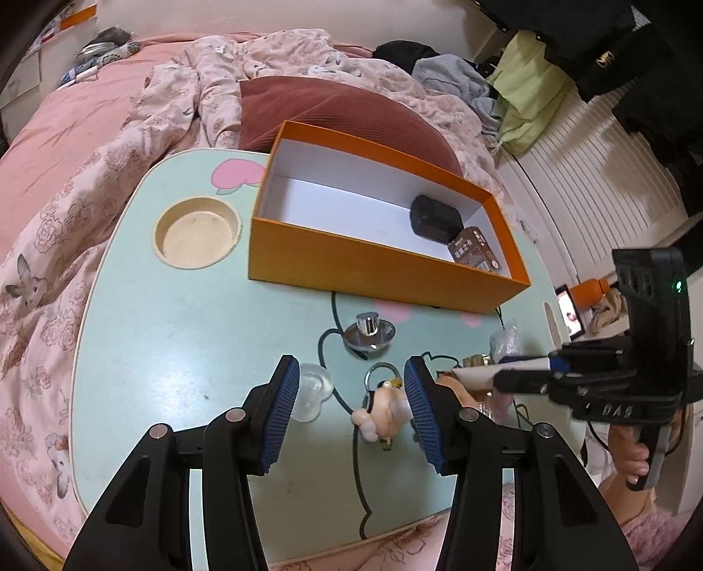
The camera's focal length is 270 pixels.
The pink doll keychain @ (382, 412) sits 15.8 centimeters from the camera.
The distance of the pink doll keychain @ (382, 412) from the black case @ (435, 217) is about 19.9 centimeters.
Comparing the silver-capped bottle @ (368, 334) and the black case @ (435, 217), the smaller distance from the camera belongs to the silver-capped bottle.
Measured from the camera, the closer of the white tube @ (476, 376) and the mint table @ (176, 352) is the mint table.
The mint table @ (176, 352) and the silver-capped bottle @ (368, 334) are 13.8 centimeters apart.
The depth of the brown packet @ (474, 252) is 25.9 centimeters.
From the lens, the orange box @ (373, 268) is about 18.9 centimeters away.
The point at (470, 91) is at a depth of 77.8 centimeters.
